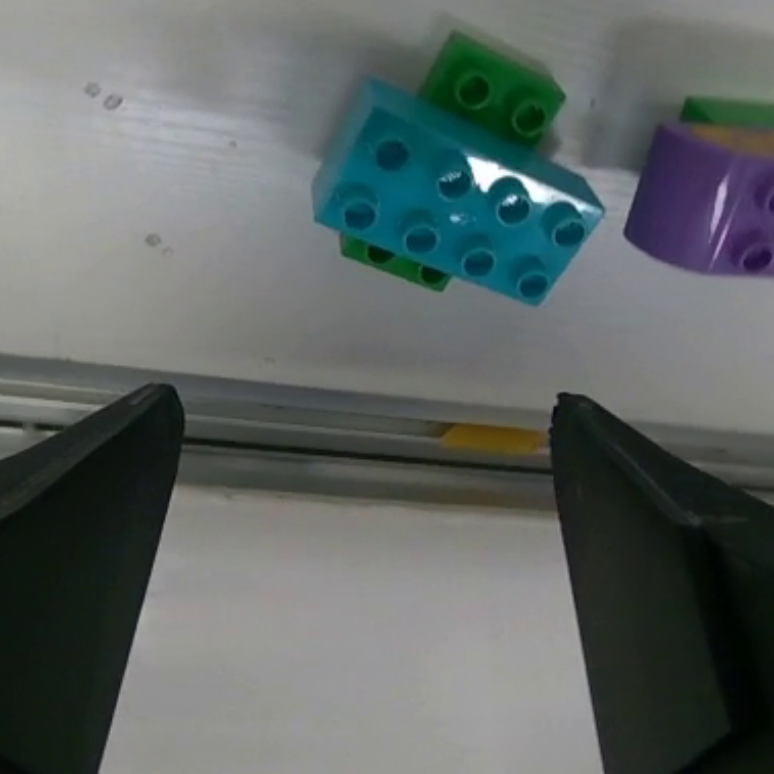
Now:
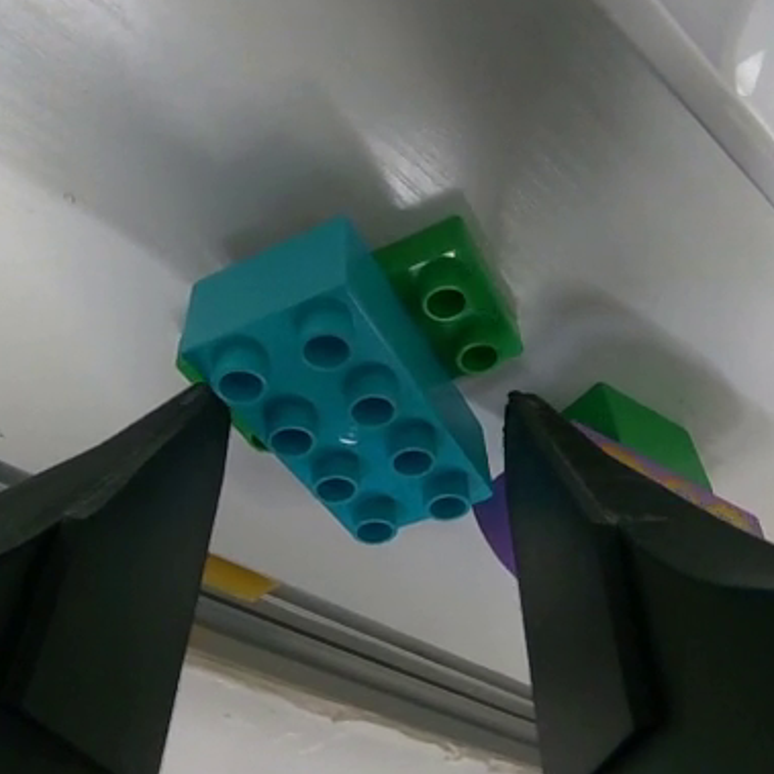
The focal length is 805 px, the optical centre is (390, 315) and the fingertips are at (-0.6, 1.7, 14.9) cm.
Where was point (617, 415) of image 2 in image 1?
[714, 117]
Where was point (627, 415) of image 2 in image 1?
[724, 113]
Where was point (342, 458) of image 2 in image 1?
[473, 239]
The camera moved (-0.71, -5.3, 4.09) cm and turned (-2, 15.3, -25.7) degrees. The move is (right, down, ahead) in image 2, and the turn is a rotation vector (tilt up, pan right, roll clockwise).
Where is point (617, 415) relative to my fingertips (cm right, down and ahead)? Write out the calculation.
Match in image 1: (714, 117)
Lens distortion: small
Corrected for the turn = (714, 117) rotated by (2, -15.3, 25.7) degrees = (546, 208)
Shift in y = 208 - 415 = -207 px
Pixels from centre = 208 - 315 = -107 px
Depth = (focal length * move down - pixels from centre * move ahead) / shift = (805 * (-5.3) - (-107) * 4.09) / (-207) = (-4266.5 - (-437.63)) / (-207) = -3828.87 / (-207) = 18.5 cm
Right of the camera = (x - centre x) * depth / focal length = (617 - 390) * 18.5 / 805 = 5.2 cm
Down from the camera = (y - centre y) * depth / focal length = (415 - 315) * 18.5 / 805 = 2.3 cm
Offset = (right, down, depth) - fingertips = (5.2, 2.3, 18.5) - (-0.6, 1.7, 14.9) = (5.8, 0.6, 3.6) cm
Between the fingers? no
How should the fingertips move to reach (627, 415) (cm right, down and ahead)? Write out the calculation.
Match in image 1: (724, 113)
Lens distortion: small
Corrected for the turn = (724, 113) rotated by (2, -15.3, 25.7) degrees = (555, 209)
Shift in y = 209 - 415 = -206 px
Pixels from centre = 209 - 315 = -106 px
Depth = (focal length * move down - pixels from centre * move ahead) / shift = (805 * (-5.3) - (-106) * 4.09) / (-206) = (-4266.5 - (-433.54)) / (-206) = -3832.96 / (-206) = 18.6 cm
Right of the camera = (x - centre x) * depth / focal length = (627 - 390) * 18.6 / 805 = 5.5 cm
Down from the camera = (y - centre y) * depth / focal length = (415 - 315) * 18.6 / 805 = 2.3 cm
Offset = (right, down, depth) - fingertips = (5.5, 2.3, 18.6) - (-0.6, 1.7, 14.9) = (6.1, 0.6, 3.7) cm
Between the fingers? no
